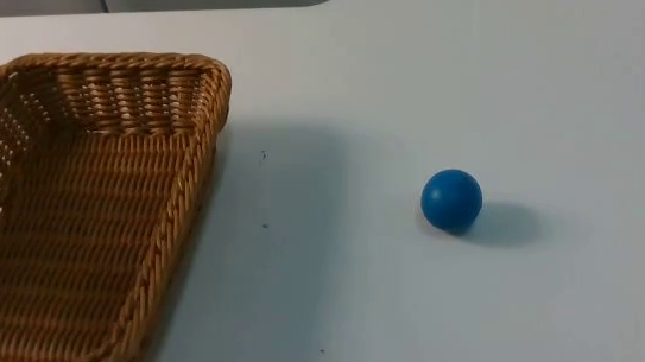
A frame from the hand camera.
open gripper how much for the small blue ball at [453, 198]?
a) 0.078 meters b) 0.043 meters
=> b
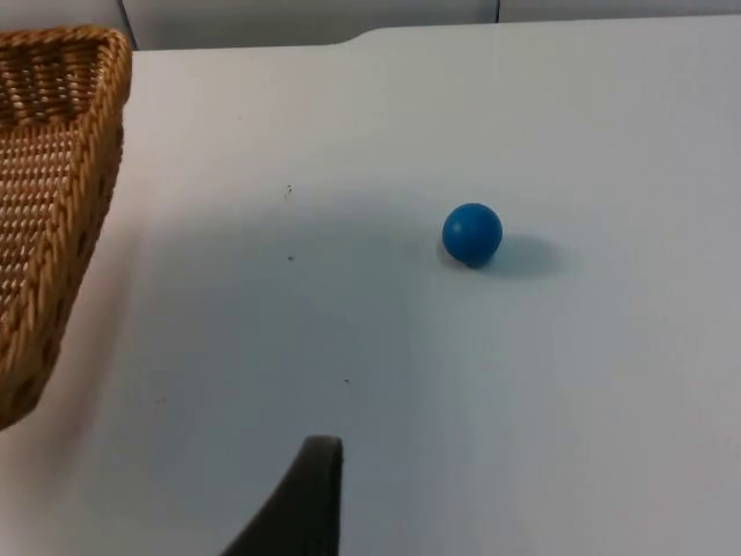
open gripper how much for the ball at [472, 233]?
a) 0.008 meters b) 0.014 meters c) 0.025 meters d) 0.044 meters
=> d
